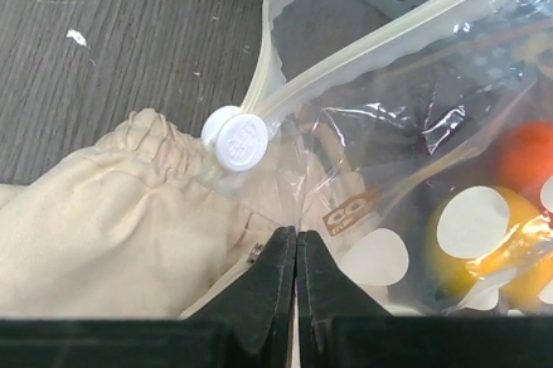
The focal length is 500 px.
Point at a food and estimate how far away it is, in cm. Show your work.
Pixel: (489, 230)
Endpoints: (487, 280), (503, 188)
Span in the image = √((503 − 487)² + (280 − 188)²) = 93 px
Physical span ≈ 3.8 cm
Depth = focal length × physical span ÷ span in the image = 500 × 3.8 ÷ 93 = 20.4 cm
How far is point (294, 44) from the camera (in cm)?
28.4
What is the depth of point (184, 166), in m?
0.205
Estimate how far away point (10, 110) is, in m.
0.206
